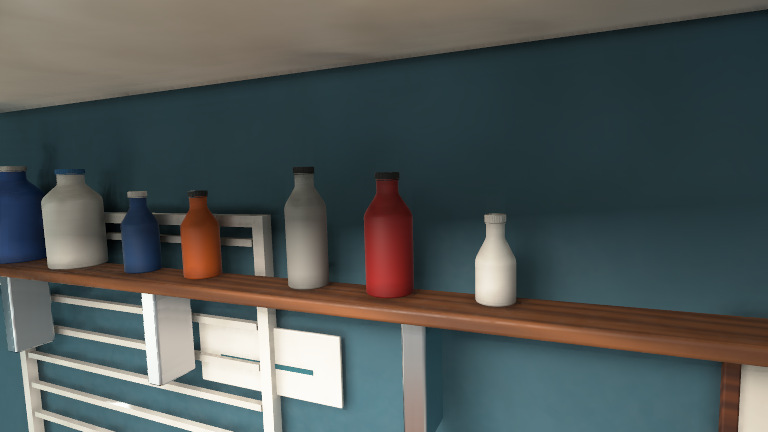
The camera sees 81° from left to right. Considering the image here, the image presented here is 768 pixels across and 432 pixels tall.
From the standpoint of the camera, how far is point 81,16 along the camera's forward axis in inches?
31.73

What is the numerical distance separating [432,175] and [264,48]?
1.676 ft

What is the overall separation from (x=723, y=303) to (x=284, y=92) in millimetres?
1214

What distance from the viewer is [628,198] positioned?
1.002 m

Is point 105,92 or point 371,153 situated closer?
point 371,153

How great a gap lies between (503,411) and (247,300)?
2.368 feet

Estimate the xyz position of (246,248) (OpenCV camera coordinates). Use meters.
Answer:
(-0.444, 0.105, 1.452)

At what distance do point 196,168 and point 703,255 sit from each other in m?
1.435

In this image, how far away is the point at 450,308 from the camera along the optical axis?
0.985 metres

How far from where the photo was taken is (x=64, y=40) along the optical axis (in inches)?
37.10

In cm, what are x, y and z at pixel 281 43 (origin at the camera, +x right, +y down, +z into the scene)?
(-23.0, -38.7, 100.9)

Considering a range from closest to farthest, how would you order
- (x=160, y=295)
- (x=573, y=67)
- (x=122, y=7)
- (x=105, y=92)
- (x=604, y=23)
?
(x=122, y=7) → (x=604, y=23) → (x=573, y=67) → (x=160, y=295) → (x=105, y=92)

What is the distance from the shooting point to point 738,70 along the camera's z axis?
35.45 inches

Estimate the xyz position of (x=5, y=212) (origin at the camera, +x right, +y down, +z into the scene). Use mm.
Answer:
(-1384, -13, 1647)

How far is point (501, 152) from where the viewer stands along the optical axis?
1.101 metres

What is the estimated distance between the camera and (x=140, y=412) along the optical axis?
5.495ft

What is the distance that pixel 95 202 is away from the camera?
62.06 inches

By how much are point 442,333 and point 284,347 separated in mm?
510

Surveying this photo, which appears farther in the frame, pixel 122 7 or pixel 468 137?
pixel 468 137

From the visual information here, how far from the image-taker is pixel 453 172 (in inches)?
45.44

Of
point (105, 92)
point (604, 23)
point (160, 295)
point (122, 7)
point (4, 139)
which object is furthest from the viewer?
point (4, 139)

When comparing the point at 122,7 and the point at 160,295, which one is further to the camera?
the point at 160,295

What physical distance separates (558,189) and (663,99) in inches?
11.02
